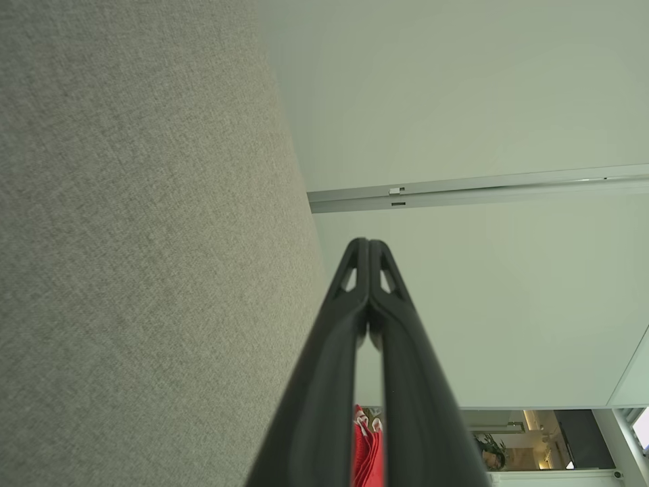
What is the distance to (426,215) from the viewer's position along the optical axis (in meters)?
0.771

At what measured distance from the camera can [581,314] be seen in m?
0.871

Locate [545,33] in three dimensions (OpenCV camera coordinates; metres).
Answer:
(0.387, -0.371, 0.524)

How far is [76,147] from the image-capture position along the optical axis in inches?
5.48

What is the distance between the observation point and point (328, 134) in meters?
0.686

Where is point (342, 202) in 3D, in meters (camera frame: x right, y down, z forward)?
(0.043, -0.098, 0.785)

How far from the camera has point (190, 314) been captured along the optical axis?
202 millimetres

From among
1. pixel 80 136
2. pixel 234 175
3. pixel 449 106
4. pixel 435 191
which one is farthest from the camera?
pixel 435 191

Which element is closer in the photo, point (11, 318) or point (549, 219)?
point (11, 318)

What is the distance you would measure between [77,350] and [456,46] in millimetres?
656

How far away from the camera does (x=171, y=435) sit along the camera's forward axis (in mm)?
187

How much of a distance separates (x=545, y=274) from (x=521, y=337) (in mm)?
250

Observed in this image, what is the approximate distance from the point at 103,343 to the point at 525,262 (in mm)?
893

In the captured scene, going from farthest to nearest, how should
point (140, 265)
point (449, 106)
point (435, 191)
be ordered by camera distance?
point (435, 191) > point (449, 106) > point (140, 265)

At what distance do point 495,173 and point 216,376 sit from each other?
0.678m

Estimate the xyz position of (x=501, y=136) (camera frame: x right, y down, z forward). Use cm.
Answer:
(35.7, -21.8, 63.1)

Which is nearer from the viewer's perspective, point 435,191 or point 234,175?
point 234,175

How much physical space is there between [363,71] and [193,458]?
0.615 meters

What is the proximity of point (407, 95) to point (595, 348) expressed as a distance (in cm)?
97.6

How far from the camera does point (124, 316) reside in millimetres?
161

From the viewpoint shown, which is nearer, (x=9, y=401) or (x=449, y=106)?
(x=9, y=401)

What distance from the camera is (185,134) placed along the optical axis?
0.661 feet

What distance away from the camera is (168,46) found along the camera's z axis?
0.191 m
